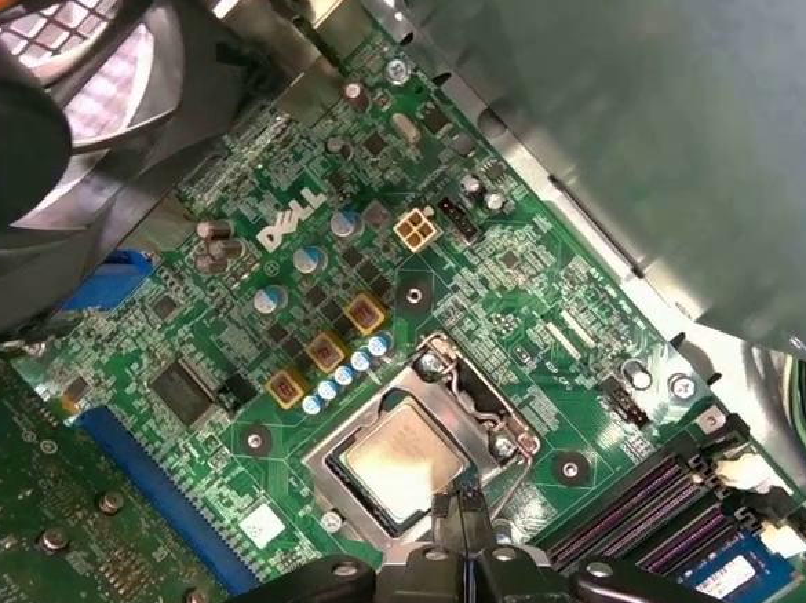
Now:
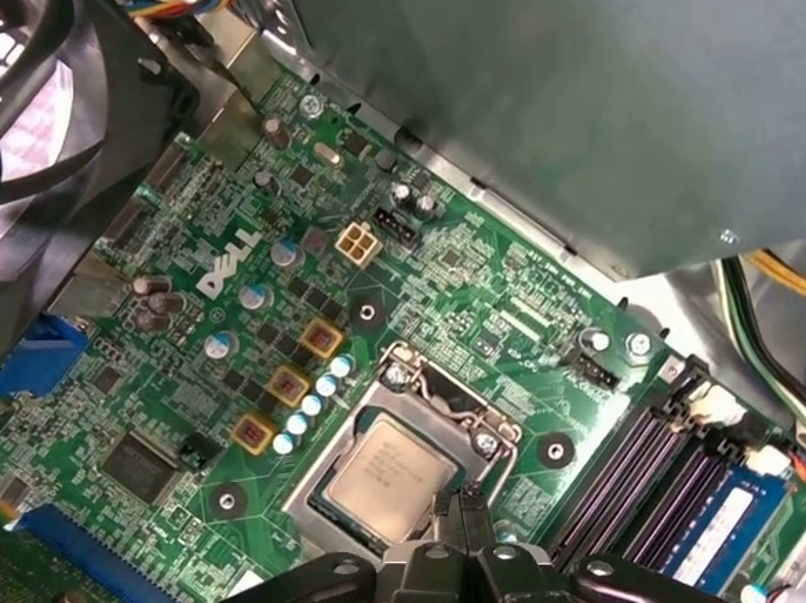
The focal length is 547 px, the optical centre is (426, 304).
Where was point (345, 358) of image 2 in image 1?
[383, 337]
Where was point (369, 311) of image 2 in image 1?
[416, 295]
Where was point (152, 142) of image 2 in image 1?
[220, 117]
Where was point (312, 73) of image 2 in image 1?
[405, 31]
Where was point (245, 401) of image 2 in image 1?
[285, 355]
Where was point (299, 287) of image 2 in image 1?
[353, 257]
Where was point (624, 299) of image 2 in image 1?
[681, 334]
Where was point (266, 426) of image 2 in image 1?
[299, 385]
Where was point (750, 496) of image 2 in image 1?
[752, 570]
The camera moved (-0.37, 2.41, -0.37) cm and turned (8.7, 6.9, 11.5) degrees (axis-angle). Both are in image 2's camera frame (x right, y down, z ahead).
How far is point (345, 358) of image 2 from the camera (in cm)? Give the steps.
Same point in image 1: (383, 337)
Lens distortion: small
With the camera's turn undone = (383, 337) rotated by (-8.7, -6.9, -11.5) degrees = (331, 438)
Shift in y = 438 - 358 = 80 px
Pixels from centre = 438 - 304 = 134 px
Depth = (focal length · move down - pixels from centre · move ahead) / shift = (547 · 2.41 - 134 · (-0.37)) / 80 = (1318.27 - (-49.58)) / 80 = 1367.85 / 80 = 17.1 cm
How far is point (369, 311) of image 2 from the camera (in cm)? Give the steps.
Same point in image 1: (416, 295)
Lens distortion: small
With the camera's turn undone = (416, 295) rotated by (-8.7, -6.9, -11.5) degrees = (356, 387)
Shift in y = 387 - 311 = 76 px
Pixels from centre = 387 - 304 = 83 px
Depth = (focal length · move down - pixels from centre · move ahead) / shift = (547 · 2.41 - 83 · (-0.37)) / 76 = (1318.27 - (-30.71)) / 76 = 1348.98 / 76 = 17.7 cm
